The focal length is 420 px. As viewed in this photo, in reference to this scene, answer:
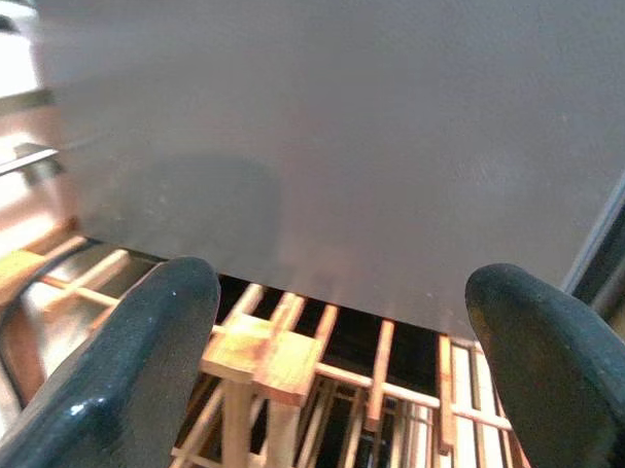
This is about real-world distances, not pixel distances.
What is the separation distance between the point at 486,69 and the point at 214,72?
0.156m

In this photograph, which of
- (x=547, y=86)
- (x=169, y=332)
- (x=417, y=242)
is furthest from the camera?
(x=417, y=242)

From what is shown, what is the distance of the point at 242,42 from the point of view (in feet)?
0.800

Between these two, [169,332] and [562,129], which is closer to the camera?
[169,332]

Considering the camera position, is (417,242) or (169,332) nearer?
(169,332)

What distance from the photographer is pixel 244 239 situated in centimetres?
32.1

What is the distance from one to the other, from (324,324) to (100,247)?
20.8 cm

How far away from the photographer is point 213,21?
9.49 inches

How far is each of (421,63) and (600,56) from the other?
0.280 feet

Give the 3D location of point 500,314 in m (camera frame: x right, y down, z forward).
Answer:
(0.039, 0.017, 0.087)

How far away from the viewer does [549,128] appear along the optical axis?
0.228 meters

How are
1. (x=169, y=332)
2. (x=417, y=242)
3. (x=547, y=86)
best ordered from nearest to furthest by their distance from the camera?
(x=169, y=332)
(x=547, y=86)
(x=417, y=242)

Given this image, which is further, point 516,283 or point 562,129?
point 562,129

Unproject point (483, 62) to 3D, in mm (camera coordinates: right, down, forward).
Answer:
(89, -90, 219)

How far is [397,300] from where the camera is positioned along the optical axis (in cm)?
31.7

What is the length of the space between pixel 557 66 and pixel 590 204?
3.29 inches

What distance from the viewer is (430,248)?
0.286 meters

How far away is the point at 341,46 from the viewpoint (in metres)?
0.232

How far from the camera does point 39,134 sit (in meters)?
0.311

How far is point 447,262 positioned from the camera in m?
0.288

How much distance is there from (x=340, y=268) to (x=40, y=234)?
0.864 ft

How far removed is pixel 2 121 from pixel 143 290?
12.84 inches

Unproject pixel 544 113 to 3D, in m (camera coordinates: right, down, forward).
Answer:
(0.124, -0.065, 0.225)
